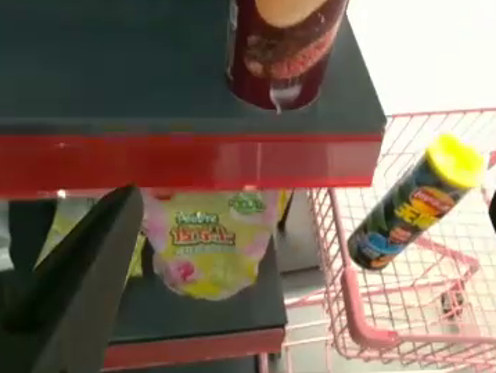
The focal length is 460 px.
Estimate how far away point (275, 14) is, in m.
0.236
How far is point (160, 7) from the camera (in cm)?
34.2
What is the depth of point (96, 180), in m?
0.278
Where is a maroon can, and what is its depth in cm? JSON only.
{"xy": [284, 28], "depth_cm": 24.2}
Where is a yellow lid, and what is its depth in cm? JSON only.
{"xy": [456, 161], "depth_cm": 46.6}
